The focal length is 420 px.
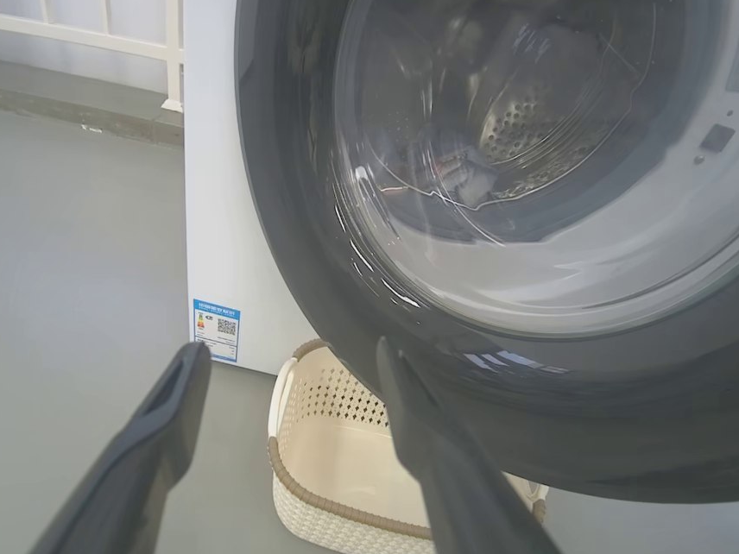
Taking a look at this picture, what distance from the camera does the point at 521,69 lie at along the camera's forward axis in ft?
1.29

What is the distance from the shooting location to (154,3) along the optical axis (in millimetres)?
949

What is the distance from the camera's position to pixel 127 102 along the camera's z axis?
1067 millimetres

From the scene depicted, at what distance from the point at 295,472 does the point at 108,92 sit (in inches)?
45.36

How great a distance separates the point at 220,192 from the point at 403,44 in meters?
0.22

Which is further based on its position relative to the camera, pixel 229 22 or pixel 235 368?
pixel 235 368

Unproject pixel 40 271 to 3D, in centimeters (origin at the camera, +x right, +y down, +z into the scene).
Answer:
(-56.8, -0.9, 64.5)

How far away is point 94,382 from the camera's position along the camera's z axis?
0.52 m

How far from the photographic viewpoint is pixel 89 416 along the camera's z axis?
0.48 meters

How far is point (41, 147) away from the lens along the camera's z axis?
3.200 feet

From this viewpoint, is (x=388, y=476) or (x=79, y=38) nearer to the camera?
(x=388, y=476)

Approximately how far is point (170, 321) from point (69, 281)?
0.20 metres

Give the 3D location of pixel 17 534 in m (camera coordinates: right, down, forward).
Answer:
(-0.351, 0.262, 0.363)

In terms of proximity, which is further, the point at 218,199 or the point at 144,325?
the point at 144,325

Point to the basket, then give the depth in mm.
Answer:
(341, 460), 545 mm

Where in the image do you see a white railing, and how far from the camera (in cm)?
(12, 18), 93.9 cm

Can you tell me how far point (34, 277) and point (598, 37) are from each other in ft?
2.70

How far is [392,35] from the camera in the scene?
0.36 meters

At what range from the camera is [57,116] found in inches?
41.03
